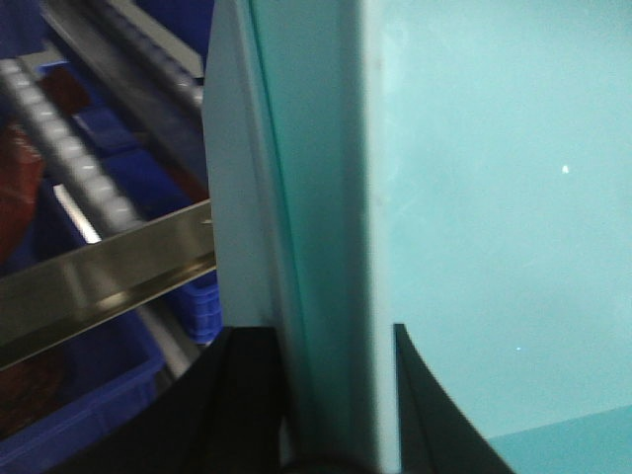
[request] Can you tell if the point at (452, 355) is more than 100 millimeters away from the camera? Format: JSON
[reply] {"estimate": true}
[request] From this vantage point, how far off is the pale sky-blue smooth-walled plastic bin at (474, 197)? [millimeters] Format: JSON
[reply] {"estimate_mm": 197}
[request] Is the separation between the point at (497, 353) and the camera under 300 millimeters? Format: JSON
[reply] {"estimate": true}
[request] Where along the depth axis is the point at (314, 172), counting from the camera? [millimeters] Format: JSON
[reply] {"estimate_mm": 91}
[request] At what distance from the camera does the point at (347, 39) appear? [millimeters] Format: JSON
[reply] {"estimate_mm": 71}
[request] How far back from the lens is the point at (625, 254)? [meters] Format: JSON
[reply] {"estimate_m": 0.229}
